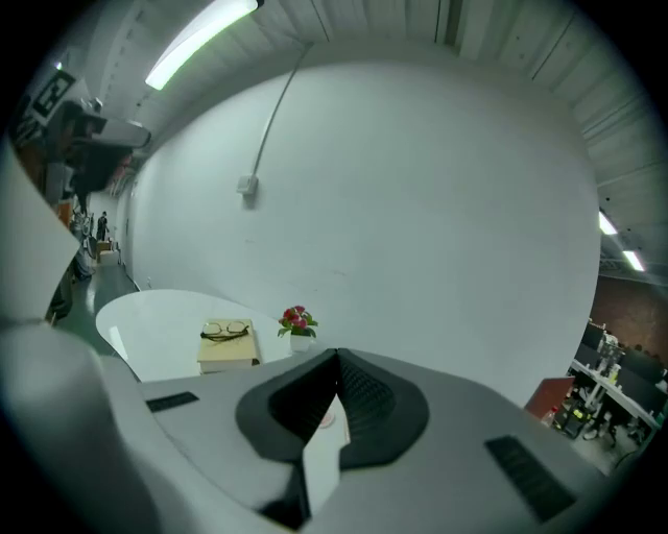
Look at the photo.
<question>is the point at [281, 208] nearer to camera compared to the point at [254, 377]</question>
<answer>no</answer>
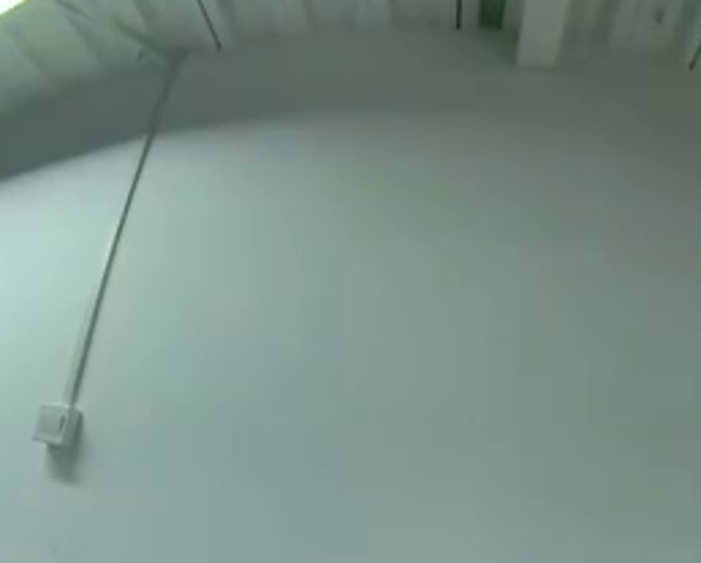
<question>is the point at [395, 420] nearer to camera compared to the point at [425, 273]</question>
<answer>yes</answer>
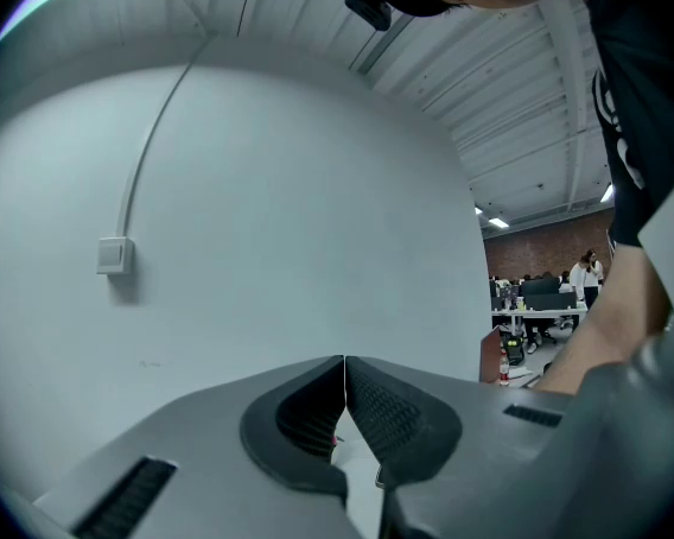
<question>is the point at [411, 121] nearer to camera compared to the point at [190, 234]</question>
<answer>no</answer>
